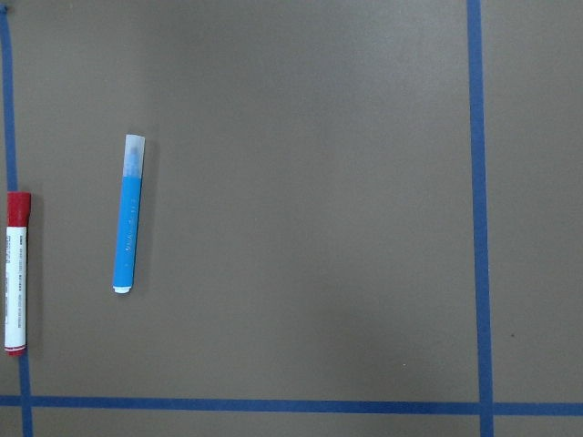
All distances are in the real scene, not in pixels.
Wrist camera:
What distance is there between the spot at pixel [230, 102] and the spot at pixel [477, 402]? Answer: Roughly 31.1 centimeters in a straight line.
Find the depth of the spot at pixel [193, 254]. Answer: Roughly 35.7 centimeters.
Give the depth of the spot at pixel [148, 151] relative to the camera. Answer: The spot at pixel [148, 151] sits about 36.1 centimeters away.
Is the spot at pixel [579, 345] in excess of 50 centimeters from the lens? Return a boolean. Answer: false
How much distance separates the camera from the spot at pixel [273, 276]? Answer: It's roughly 34.8 centimeters from the lens.
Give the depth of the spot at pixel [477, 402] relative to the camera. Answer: Close to 32.7 centimeters.
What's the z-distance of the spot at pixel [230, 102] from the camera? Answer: 35.1 centimeters or so.
